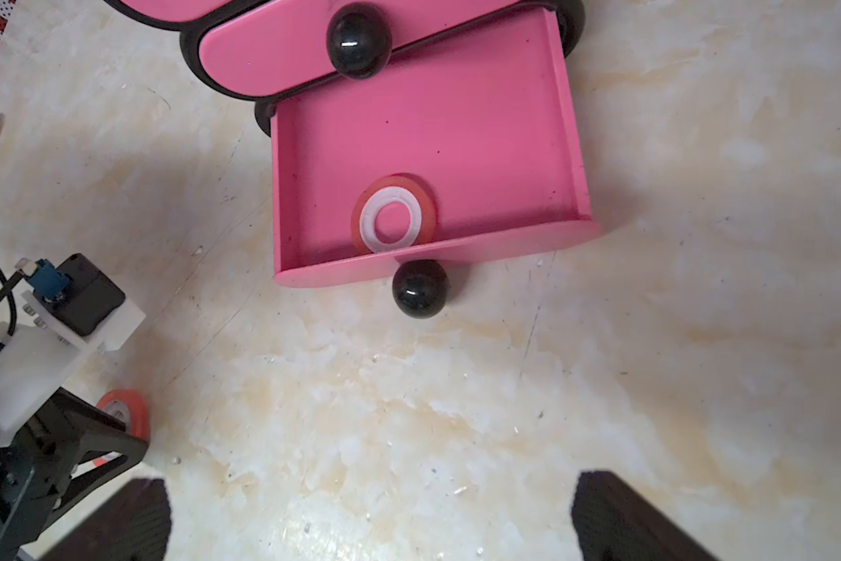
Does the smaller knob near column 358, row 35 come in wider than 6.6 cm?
No.
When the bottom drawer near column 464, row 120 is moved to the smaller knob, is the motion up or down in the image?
up
